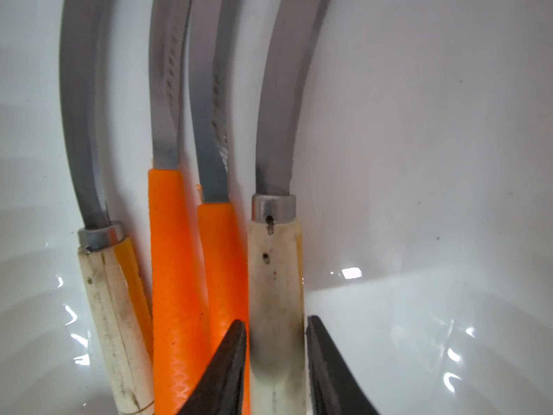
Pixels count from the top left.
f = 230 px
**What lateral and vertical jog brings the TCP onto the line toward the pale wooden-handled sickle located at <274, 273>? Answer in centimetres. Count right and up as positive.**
-0.1, 3.3

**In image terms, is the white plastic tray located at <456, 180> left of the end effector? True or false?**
False

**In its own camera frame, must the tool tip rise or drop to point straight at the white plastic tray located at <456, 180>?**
up

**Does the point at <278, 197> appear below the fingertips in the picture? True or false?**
False

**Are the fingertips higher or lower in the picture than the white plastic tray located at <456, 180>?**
Lower

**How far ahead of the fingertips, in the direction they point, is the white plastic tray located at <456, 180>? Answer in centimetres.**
2.1

